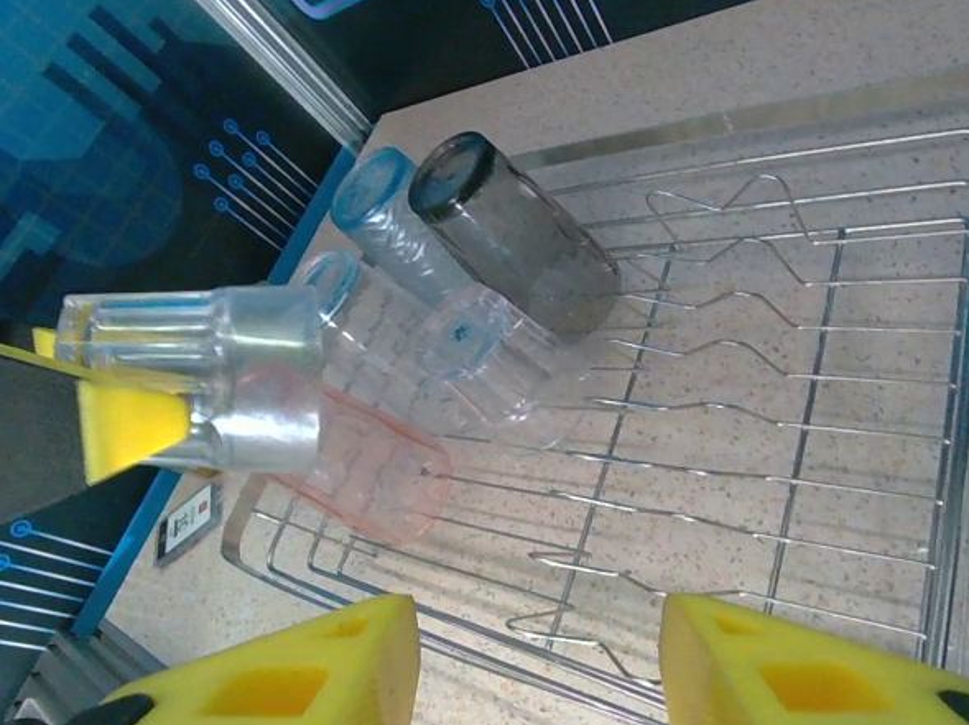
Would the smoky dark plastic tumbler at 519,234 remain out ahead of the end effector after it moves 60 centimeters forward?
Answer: No
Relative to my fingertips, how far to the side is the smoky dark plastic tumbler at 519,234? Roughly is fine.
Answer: 1 centimeter left
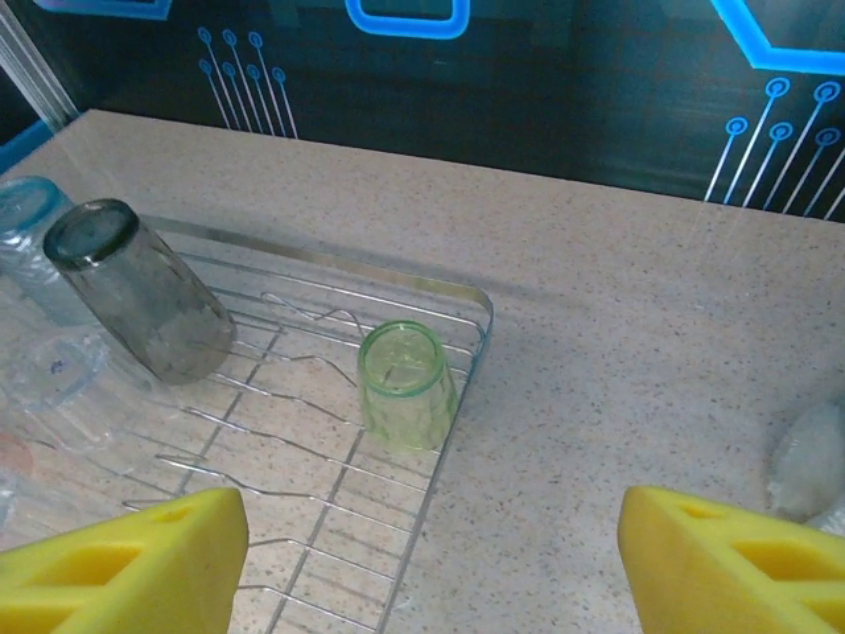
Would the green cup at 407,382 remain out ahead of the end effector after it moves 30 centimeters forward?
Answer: No
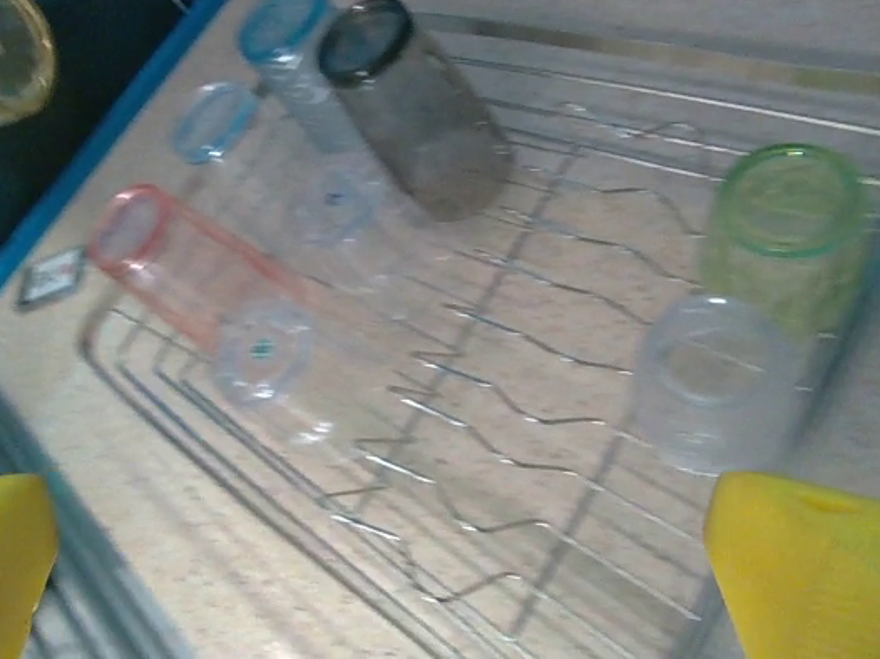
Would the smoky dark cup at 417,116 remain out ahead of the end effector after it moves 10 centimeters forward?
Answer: Yes
